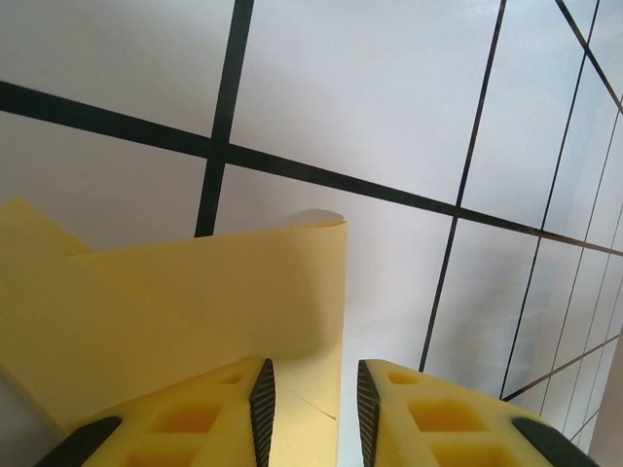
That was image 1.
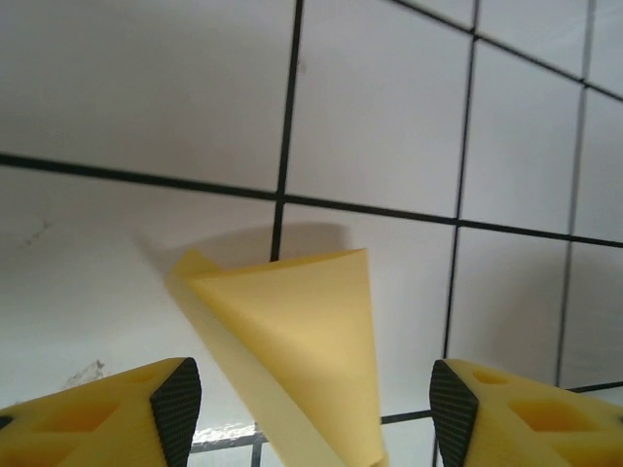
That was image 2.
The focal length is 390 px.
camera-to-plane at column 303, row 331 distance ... 15 cm
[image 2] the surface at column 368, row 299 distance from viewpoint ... 17 cm
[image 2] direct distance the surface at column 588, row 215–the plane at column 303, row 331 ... 22 cm
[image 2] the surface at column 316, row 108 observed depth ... 16 cm
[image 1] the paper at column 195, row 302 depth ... 8 cm
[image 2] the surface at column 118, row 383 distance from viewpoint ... 8 cm
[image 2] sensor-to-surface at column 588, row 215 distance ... 25 cm
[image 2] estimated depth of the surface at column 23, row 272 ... 12 cm
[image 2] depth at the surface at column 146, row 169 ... 14 cm
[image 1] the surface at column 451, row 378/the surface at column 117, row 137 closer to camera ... the surface at column 117, row 137
